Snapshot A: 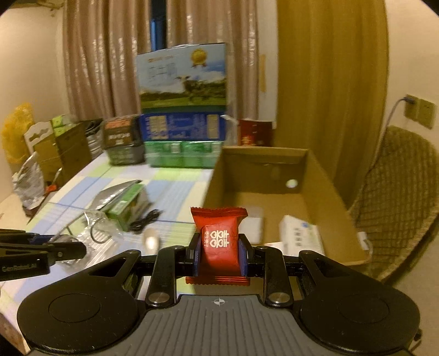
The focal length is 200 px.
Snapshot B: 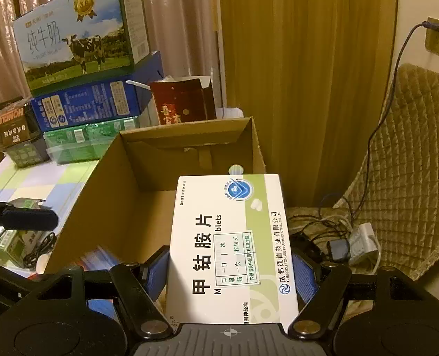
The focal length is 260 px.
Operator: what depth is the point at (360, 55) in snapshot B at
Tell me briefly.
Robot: Around 60.3 centimetres.
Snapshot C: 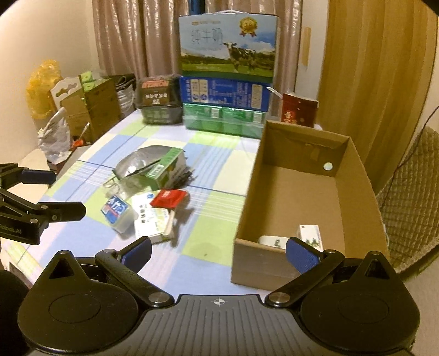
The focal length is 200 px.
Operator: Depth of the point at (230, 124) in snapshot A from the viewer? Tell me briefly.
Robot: Depth: 59.3 centimetres.
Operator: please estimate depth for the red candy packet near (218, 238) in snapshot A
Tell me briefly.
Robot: Maybe 13.2 centimetres.
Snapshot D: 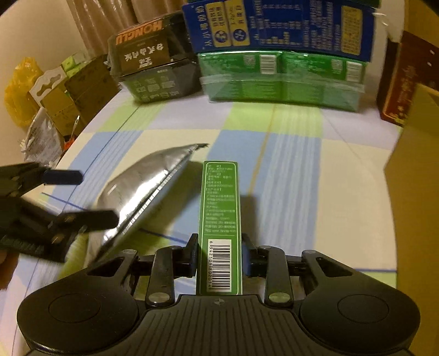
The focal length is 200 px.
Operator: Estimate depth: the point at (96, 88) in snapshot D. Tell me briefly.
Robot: Roughly 91.3 centimetres from the viewpoint.
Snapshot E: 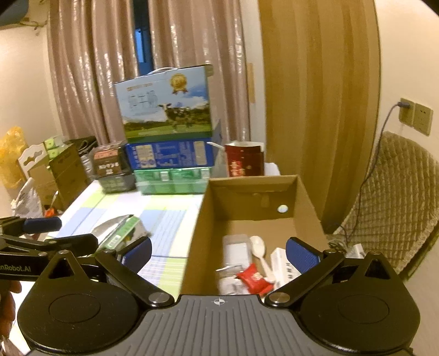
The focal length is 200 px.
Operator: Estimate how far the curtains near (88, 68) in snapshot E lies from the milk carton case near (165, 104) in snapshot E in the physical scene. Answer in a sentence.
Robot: That's roughly 144.3 centimetres.
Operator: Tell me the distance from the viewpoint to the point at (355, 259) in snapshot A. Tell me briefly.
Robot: Depth: 21.0 centimetres.
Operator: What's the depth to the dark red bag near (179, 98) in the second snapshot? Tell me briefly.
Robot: Looks like 45.5 centimetres.
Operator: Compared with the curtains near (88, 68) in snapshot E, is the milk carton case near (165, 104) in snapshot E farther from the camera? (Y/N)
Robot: N
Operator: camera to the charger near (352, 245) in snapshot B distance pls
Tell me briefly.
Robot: 60.0 centimetres, roughly.
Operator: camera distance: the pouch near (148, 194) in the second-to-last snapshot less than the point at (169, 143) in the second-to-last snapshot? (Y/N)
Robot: Y
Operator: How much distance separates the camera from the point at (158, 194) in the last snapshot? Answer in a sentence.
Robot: It's about 67.5 centimetres away.
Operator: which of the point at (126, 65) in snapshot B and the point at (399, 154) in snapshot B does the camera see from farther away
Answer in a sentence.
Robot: The point at (399, 154) in snapshot B is the farther one.
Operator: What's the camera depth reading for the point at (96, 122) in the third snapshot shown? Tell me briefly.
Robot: Roughly 117.0 centimetres from the viewpoint.
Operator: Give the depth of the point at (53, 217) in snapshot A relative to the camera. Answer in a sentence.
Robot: It's about 46.5 centimetres away.
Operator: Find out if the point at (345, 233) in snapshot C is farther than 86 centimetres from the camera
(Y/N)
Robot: N
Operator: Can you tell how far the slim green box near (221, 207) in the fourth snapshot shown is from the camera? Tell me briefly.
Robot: About 12.8 centimetres.
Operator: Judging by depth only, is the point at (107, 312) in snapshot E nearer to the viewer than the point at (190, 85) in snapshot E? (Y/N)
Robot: Y
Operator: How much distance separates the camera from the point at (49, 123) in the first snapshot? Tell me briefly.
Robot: 120.9 centimetres or so.
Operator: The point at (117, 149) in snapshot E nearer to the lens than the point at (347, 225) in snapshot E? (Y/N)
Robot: Y
